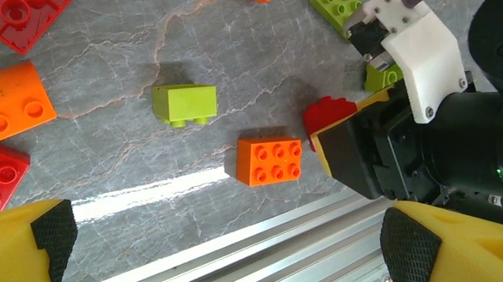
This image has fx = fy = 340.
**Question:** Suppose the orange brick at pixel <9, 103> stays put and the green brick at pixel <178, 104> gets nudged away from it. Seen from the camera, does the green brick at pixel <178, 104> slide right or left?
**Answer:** Right.

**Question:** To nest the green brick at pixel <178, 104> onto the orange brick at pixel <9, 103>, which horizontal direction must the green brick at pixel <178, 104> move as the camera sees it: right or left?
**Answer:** Left.

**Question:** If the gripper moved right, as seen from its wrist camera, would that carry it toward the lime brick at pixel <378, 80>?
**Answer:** Yes.

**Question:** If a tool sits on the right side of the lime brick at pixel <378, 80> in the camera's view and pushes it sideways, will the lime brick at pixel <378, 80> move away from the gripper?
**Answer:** No.

